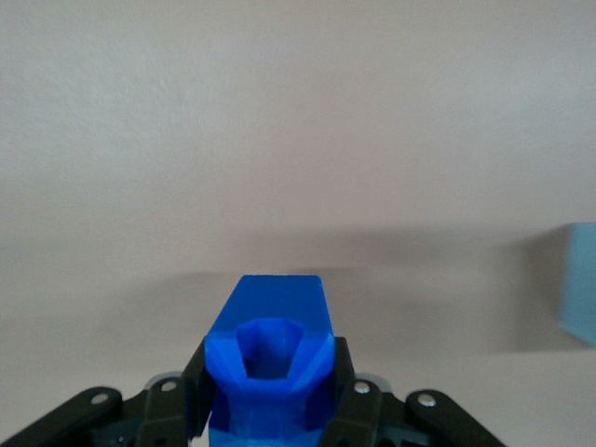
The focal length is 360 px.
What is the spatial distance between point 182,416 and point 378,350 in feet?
0.76

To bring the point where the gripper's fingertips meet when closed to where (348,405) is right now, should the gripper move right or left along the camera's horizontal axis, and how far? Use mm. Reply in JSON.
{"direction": "right", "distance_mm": 22}

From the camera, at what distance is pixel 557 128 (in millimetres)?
281

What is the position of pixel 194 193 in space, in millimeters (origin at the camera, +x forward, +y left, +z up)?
(267, 80, 23)

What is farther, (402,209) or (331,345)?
(402,209)

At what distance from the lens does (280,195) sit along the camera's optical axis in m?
0.27

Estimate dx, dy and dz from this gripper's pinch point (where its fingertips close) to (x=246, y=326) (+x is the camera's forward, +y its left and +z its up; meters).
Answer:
(-0.018, 0.012, 0.014)

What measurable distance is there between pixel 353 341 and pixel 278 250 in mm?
98

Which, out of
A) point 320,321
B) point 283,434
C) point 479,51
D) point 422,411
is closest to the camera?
point 422,411

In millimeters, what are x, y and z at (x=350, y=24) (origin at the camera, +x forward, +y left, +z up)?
(258, -35, 145)

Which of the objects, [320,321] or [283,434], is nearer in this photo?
[283,434]

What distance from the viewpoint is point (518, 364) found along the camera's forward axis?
12.19 inches

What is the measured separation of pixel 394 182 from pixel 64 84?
24.8 centimetres

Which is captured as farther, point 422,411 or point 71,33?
point 71,33

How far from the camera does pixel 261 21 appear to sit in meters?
0.25

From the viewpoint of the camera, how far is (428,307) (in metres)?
0.29

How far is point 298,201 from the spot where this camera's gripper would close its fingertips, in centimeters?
13.9

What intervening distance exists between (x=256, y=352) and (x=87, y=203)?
0.20 m

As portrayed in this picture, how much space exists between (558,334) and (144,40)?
406 millimetres

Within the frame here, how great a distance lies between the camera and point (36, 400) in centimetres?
27.9

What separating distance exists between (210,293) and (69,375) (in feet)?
0.42

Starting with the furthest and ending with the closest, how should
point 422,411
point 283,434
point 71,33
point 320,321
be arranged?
point 71,33 → point 320,321 → point 283,434 → point 422,411

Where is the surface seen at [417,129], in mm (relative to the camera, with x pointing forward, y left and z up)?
(273, -88, 72)

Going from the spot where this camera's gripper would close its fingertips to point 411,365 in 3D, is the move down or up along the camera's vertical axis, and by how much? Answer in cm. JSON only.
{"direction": "down", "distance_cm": 6.6}

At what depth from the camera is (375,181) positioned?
27.6cm

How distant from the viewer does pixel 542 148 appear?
283mm

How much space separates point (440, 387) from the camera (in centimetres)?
30.7
